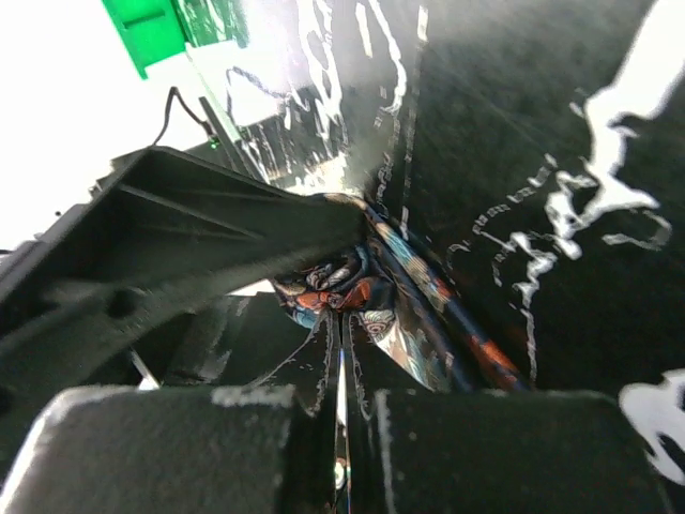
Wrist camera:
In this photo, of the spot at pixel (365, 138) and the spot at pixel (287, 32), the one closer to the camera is the spot at pixel (365, 138).
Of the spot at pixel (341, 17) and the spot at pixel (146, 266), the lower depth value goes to the spot at pixel (341, 17).
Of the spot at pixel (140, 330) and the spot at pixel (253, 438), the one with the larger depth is the spot at pixel (140, 330).
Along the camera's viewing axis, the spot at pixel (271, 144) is 10.4in out.
